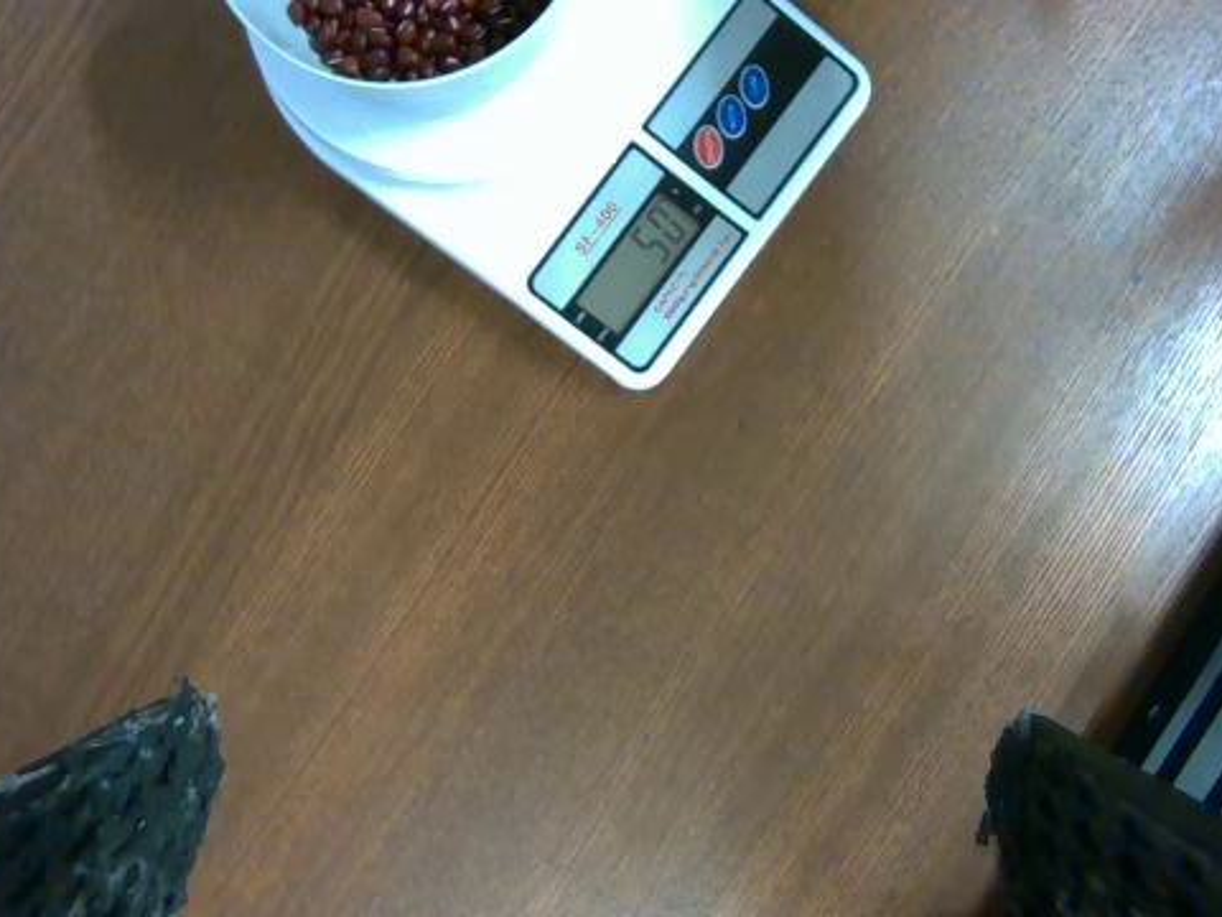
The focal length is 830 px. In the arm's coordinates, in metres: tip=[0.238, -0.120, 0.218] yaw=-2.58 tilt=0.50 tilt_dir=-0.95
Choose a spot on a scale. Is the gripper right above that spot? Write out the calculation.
Scale: at (602, 187)
Going straight down, the gripper lands at: (634, 573)
Offset right in the picture ≈ -0.014 m
Offset up in the picture ≈ 0.145 m
Picture right, in the arm's axes = (cos(yaw), sin(yaw)) = (cos(-2.58), sin(-2.58)) = (-0.846, -0.533)
Picture up, in the arm's axes = (-sin(yaw), cos(yaw)) = (0.533, -0.846)
Move = offset right * picture right + offset up * picture up = -0.014 * (-0.846, -0.533) + 0.145 * (0.533, -0.846) = (0.089, -0.115) m
Target = tip + move = (0.238, -0.120) + (0.089, -0.115) = (0.327, -0.235) m
Distance to move = sqrt(0.089^2 + (-0.115)^2) = 0.145 m
Lined up (within 0.02 m)? 0.145 >= 0.02, so no
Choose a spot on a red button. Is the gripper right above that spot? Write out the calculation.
Red button: at (709, 141)
Going straight down, the gripper lands at: (634, 573)
Offset right in the picture ≈ 0.026 m
Offset up in the picture ≈ 0.164 m
Picture right, in the arm's axes = (cos(yaw), sin(yaw)) = (cos(-2.58), sin(-2.58)) = (-0.846, -0.533)
Picture up, in the arm's axes = (-sin(yaw), cos(yaw)) = (0.533, -0.846)
Move = offset right * picture right + offset up * picture up = 0.026 * (-0.846, -0.533) + 0.164 * (0.533, -0.846) = (0.065, -0.153) m
Target = tip + move = (0.238, -0.120) + (0.065, -0.153) = (0.303, -0.273) m
Distance to move = sqrt(0.065^2 + (-0.153)^2) = 0.166 m
Lined up (within 0.02 m)? 0.166 >= 0.02, so no
